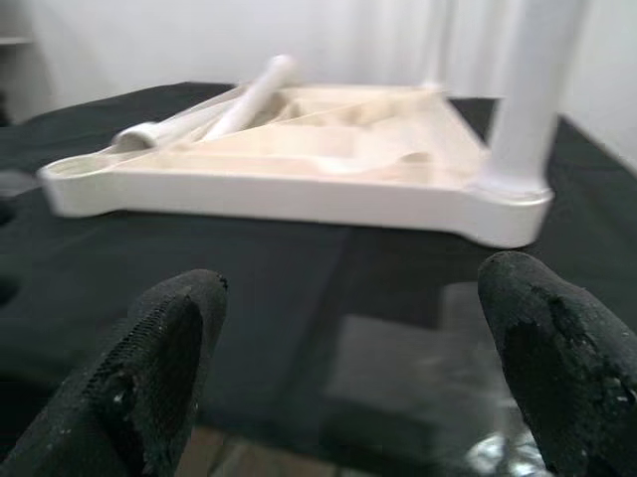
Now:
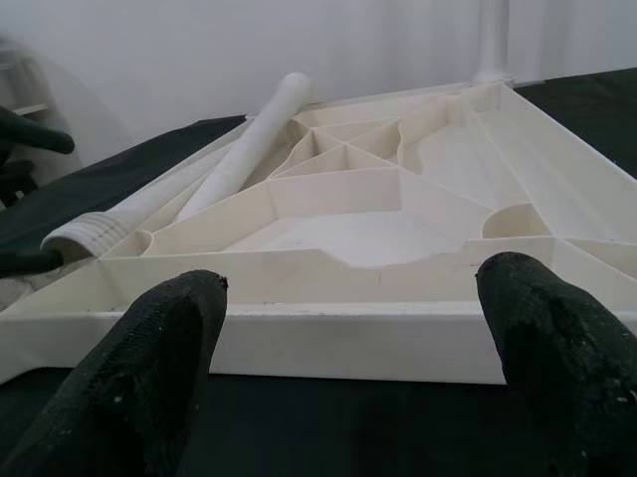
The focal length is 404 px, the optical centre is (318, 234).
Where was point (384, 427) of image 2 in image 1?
[335, 239]
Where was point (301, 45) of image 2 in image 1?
[285, 31]
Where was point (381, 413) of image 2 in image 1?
[334, 235]
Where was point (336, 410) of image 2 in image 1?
[311, 233]
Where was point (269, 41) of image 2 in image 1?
[258, 22]
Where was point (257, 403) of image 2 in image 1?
[268, 229]
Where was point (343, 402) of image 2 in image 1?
[315, 230]
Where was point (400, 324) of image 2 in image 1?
[350, 187]
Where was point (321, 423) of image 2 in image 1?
[303, 237]
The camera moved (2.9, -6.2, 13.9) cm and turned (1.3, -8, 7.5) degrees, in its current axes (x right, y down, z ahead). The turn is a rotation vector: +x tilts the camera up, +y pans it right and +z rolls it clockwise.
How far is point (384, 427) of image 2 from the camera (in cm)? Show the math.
In image 1: (335, 239)
Lens distortion: small
Corrected for the turn = (335, 239) rotated by (-1.3, 8, -7.5) degrees = (393, 242)
Disparity in y = 242 - 427 = -185 px
Pixels from centre = 242 - 234 = 8 px
Depth = (focal length × move down - pixels from centre × move ahead) / disparity = (404 × (-6.2) - 8 × 13.9) / (-185) = (-2504.8 - 111.2) / (-185) = -2616 / (-185) = 14.1 cm
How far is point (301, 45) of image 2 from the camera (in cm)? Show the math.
In image 1: (285, 31)
Lens distortion: small
Corrected for the turn = (285, 31) rotated by (-1.3, 8, -7.5) degrees = (316, 46)
Disparity in x = 316 - 301 = 15 px
Pixels from centre = 316 - 318 = -2 px
Depth = (focal length × move right - pixels from centre × move ahead) / disparity = (404 × 2.9 - (-2) × 13.9) / 15 = (1171.6 - (-27.8)) / 15 = 1199.4 / 15 = 80.0 cm
